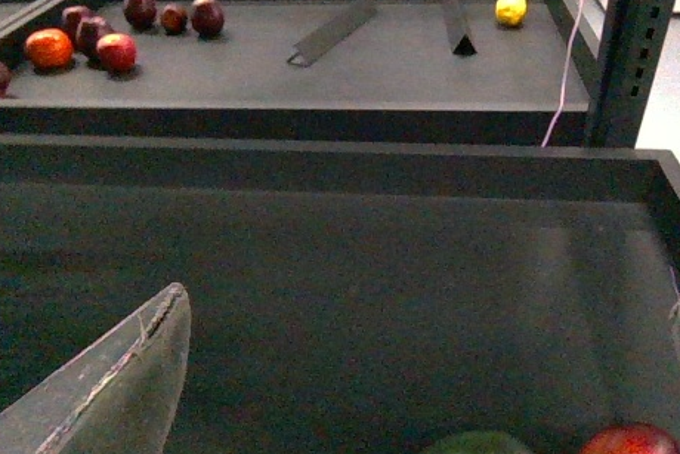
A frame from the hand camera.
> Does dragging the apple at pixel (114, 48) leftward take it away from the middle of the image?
yes
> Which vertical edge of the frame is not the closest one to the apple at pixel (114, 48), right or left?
right
